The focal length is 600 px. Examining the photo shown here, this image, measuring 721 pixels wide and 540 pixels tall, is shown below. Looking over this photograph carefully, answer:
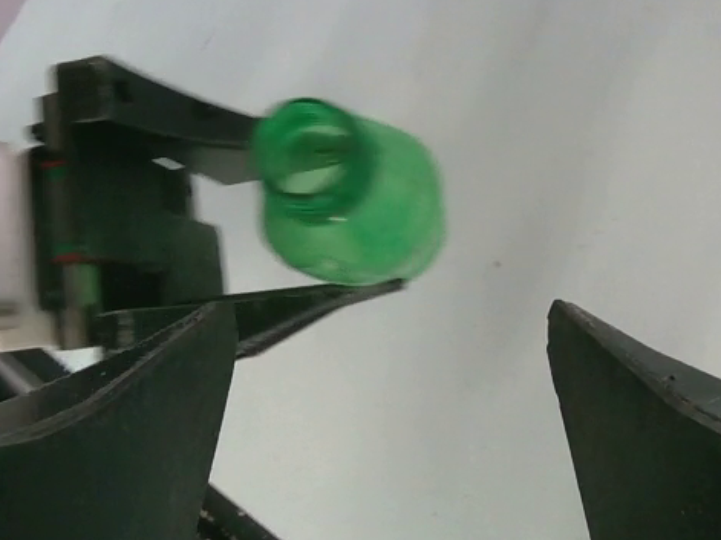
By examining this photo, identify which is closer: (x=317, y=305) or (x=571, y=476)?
(x=317, y=305)

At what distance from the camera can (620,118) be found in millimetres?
411

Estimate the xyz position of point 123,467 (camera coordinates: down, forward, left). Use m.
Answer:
(0.029, 0.091, 0.035)

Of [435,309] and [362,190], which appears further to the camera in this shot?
[435,309]

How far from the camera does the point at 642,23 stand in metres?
0.42

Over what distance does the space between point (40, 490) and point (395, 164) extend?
0.352 ft

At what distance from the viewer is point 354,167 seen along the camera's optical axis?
143 mm

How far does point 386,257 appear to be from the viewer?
0.592 ft

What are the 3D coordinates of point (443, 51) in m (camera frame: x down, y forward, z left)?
(-0.175, 0.468, -0.066)

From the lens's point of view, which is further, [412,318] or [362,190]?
[412,318]

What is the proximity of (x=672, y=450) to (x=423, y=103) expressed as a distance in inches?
16.34

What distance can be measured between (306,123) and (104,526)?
0.09 metres

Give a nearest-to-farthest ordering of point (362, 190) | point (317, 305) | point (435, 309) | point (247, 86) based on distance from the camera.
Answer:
point (362, 190)
point (317, 305)
point (435, 309)
point (247, 86)

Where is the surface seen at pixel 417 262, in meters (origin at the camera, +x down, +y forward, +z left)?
(-0.003, 0.198, -0.019)

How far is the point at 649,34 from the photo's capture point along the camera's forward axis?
0.41m

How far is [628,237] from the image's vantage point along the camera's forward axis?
15.53 inches

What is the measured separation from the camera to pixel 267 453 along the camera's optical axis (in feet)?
1.50

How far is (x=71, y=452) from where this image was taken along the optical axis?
7.7 cm

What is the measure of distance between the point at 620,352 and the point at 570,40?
395 millimetres

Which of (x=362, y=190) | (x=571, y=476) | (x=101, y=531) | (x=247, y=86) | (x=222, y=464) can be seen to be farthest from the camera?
(x=247, y=86)

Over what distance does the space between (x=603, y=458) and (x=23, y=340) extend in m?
0.16

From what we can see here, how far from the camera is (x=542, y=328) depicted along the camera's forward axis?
15.87 inches

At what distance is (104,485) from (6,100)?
0.66 m
